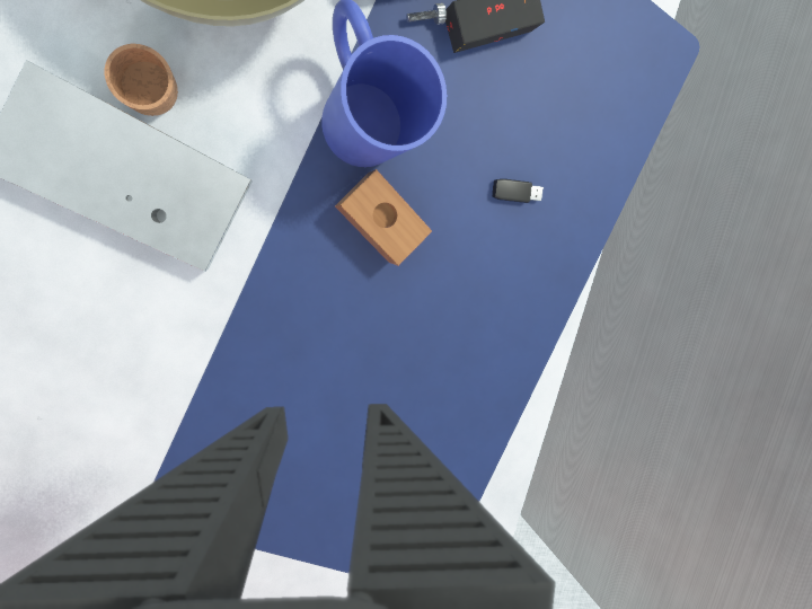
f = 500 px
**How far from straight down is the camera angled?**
about 18°

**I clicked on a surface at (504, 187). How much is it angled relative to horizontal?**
about 2°

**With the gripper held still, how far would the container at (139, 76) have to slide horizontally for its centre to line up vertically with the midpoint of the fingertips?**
about 18 centimeters

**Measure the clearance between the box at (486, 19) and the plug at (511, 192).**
about 11 centimeters

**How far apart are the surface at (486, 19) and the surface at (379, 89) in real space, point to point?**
about 10 centimeters

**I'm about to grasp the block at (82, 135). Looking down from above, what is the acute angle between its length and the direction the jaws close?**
about 30°

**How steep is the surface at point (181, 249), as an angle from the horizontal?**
about 0°

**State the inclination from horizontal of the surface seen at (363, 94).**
about 0°

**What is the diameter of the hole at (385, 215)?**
about 2 centimeters

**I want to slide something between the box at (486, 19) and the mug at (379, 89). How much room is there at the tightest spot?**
about 6 centimeters

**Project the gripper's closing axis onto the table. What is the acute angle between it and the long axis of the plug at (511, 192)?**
about 7°

